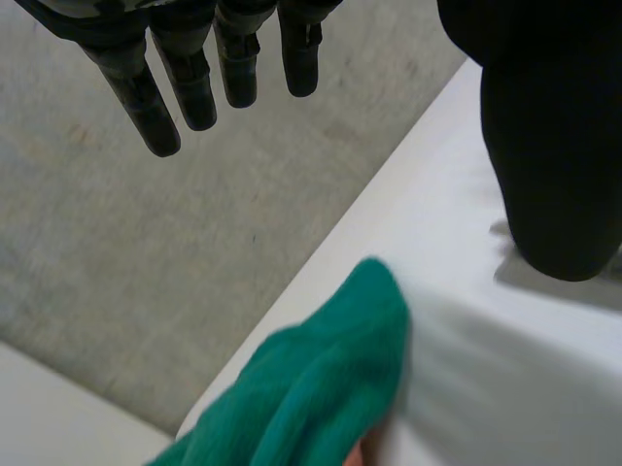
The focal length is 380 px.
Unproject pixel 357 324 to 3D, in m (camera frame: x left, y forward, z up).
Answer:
(-0.038, 0.321, -0.075)

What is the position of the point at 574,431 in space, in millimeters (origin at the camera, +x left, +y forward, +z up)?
(-124, 178, -92)

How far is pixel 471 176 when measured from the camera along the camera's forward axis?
0.40m

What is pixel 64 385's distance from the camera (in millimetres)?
585

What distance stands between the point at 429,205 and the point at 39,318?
0.60 metres

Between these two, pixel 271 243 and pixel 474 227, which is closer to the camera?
pixel 474 227

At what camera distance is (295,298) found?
1.966 ft

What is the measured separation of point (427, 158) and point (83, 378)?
63.9 cm

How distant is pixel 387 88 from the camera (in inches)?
27.09

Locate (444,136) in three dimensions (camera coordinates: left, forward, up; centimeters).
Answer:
(-18.8, 53.9, 14.2)

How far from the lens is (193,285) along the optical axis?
0.64 m

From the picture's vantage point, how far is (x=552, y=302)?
0.23m

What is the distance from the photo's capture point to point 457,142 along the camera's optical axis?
490 millimetres

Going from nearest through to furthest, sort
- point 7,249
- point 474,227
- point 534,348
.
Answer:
1. point 534,348
2. point 474,227
3. point 7,249

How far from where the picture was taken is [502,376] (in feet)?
0.73

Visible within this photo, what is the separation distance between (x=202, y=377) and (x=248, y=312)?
0.453ft

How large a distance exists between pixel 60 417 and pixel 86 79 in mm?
496

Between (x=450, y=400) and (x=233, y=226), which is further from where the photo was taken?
(x=233, y=226)

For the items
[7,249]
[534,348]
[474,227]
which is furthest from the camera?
[7,249]

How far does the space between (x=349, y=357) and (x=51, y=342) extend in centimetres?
56.2

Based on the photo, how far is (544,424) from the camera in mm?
190

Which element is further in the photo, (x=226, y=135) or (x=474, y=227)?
(x=226, y=135)
